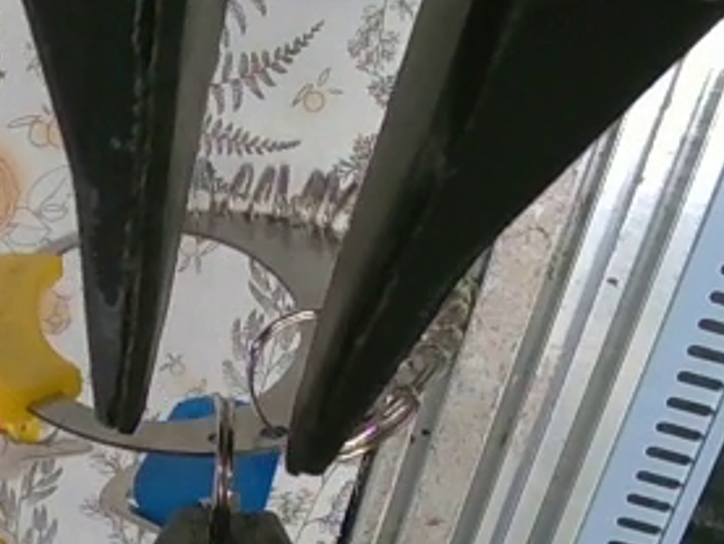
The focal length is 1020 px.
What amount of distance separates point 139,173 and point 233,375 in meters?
0.328

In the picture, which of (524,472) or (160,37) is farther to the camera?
(524,472)

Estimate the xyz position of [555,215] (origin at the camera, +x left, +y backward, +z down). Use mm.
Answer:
(-72, -400, -20)

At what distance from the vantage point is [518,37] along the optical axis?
0.264 feet

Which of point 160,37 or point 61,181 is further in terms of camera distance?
point 61,181

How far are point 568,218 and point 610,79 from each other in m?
0.323

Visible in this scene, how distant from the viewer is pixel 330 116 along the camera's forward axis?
39.3 cm

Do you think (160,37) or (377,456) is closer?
(160,37)

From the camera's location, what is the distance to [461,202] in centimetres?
9.3

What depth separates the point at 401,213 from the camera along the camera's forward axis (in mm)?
95

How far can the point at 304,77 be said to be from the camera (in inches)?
15.34

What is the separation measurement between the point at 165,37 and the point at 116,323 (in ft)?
0.113

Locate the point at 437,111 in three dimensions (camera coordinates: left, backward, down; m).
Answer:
(-0.006, -0.088, -0.013)

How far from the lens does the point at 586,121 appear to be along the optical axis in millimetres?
86

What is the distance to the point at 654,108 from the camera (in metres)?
0.391

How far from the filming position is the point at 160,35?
0.274ft

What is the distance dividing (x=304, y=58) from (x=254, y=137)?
1.34 inches
